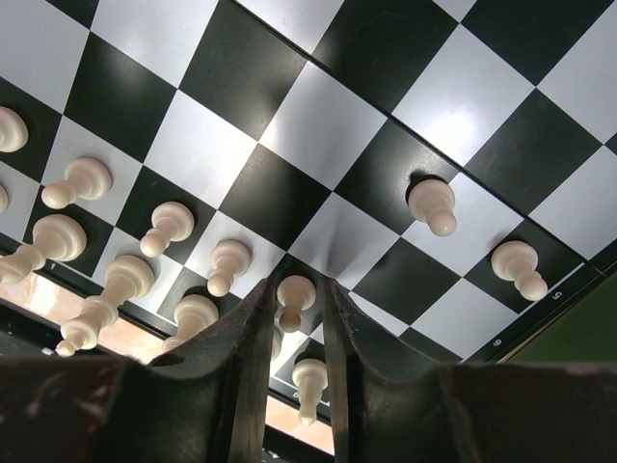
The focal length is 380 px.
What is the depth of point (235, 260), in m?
0.146
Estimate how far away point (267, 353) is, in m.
0.123
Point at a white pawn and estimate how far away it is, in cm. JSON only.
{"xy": [515, 258], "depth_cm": 13.5}
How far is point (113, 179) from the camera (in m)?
0.143
